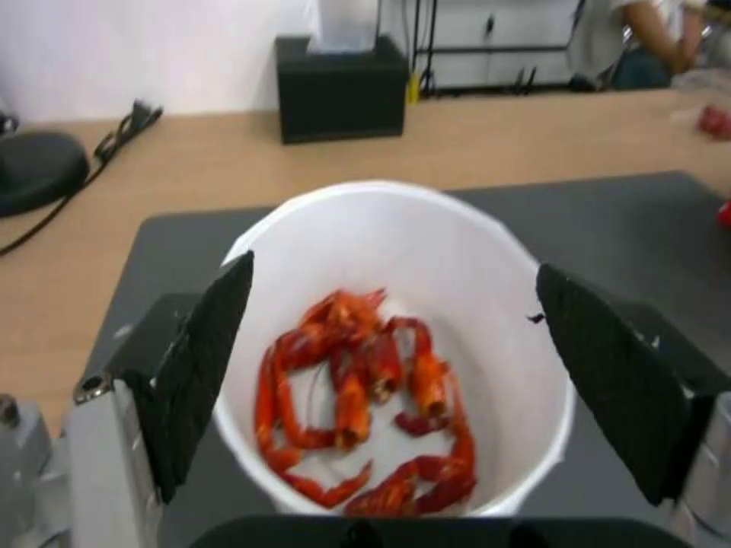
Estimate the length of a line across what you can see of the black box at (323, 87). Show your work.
Actual size ~ 19.7 cm
Edges: (279, 90), (405, 83)
Apparent size = sqrt((405 - 279)**2 + (90 - 83)**2) = 126 px
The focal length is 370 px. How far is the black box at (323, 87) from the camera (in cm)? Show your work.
Depth = focal length * actual size / apparent size = 370 * 19.7 / 126 = 57.8 cm
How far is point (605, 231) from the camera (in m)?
0.482
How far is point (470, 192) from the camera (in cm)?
52.5
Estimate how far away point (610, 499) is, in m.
0.280
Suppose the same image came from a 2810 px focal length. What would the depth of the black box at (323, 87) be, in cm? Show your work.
Depth = focal length * actual size / apparent size = 2810 * 19.7 / 126 = 439.3 cm
